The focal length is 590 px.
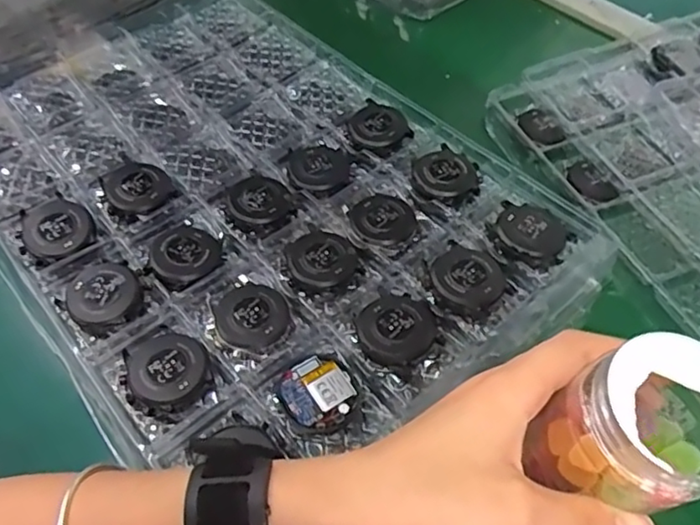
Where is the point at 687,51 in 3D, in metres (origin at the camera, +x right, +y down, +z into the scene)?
(0.300, -0.188, 0.532)

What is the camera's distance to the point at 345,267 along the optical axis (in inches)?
14.54

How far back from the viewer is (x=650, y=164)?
1.567 ft

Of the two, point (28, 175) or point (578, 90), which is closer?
point (28, 175)

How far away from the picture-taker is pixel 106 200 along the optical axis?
0.401 meters

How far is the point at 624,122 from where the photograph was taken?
1.658 ft

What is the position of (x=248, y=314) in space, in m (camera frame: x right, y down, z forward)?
(-0.059, 0.030, 0.342)

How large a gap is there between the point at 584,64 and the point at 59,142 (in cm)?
45.8

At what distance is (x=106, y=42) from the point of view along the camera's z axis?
0.514m

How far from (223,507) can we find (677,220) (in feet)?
1.258

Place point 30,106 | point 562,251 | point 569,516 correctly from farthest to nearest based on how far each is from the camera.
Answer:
point 30,106
point 562,251
point 569,516

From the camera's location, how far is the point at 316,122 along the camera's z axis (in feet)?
1.528

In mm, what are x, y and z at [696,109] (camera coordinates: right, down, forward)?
(283, -126, 492)

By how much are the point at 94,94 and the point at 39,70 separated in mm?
62

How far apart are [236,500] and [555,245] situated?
0.825 ft

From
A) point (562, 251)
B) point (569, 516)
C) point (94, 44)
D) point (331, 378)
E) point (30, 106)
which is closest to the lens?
point (569, 516)

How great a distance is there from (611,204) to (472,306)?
0.598 feet

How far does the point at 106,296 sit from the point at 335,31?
1.629 ft

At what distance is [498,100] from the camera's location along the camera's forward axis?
20.96 inches

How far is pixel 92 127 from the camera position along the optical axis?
18.00 inches

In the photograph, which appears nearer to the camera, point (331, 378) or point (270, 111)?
point (331, 378)

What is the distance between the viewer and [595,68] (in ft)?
1.784

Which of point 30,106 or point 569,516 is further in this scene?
point 30,106
